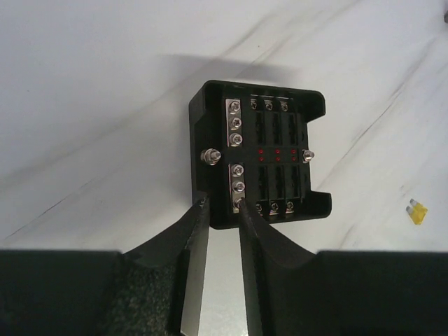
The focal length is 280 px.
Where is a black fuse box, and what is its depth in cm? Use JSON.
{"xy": [253, 155], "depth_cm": 16.9}
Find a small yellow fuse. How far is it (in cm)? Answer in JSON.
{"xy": [417, 211], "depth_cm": 26.2}
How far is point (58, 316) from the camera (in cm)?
3.0
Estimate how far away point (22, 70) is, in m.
0.148
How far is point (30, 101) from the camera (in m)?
0.149
